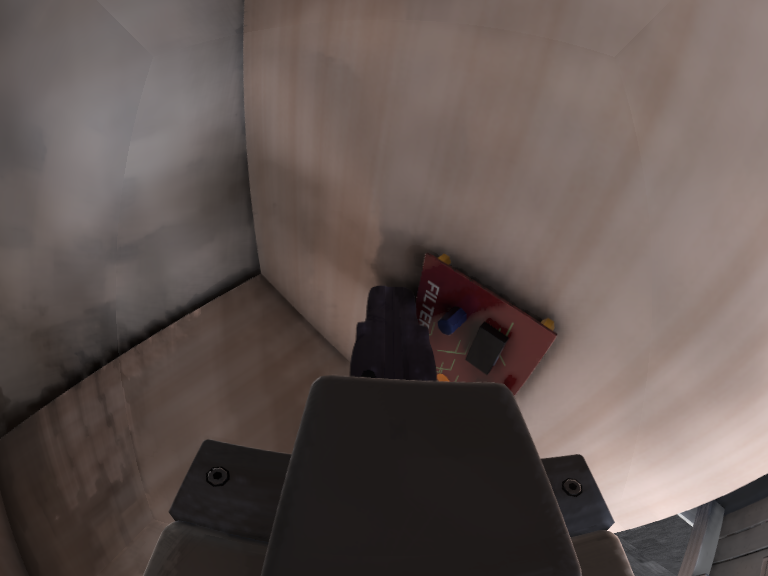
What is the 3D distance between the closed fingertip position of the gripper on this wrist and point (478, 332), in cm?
5.3

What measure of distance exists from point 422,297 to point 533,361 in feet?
0.181

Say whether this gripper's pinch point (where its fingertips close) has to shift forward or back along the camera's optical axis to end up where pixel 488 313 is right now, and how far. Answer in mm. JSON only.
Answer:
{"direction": "back", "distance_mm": 42}

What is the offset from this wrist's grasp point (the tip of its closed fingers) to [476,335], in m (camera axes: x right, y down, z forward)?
(0.033, 0.012, -0.038)

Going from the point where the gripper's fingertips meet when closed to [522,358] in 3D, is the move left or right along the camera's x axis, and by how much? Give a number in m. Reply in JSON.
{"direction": "right", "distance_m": 0.051}

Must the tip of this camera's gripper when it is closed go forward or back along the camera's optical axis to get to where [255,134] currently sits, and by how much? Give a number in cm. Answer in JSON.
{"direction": "forward", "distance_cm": 3.4}

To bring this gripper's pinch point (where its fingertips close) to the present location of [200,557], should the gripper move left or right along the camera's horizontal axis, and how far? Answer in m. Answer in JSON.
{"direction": "left", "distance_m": 0.031}

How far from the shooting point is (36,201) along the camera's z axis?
129 mm

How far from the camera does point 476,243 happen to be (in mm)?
127

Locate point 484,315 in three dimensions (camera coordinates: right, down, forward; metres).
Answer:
(0.039, 0.011, 0.128)

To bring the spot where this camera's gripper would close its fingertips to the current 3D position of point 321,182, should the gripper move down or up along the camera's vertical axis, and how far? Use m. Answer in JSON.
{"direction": "up", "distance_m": 0.064}

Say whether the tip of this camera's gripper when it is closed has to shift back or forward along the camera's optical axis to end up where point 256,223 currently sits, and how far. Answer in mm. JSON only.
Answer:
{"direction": "forward", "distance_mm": 97}

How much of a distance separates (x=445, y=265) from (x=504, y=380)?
56 millimetres

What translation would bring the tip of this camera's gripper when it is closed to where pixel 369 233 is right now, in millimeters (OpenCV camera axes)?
(-11, -34, 1)

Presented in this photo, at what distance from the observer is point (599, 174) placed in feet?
0.268

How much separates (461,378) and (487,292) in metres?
0.054

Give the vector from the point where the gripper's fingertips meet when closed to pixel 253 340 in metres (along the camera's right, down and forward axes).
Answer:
(-0.109, 0.036, 0.093)

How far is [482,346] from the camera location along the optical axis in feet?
0.429

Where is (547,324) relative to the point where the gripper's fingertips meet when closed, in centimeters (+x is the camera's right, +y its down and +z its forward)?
(5.7, 0.7, -5.3)

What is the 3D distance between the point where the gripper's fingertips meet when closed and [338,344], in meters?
0.106
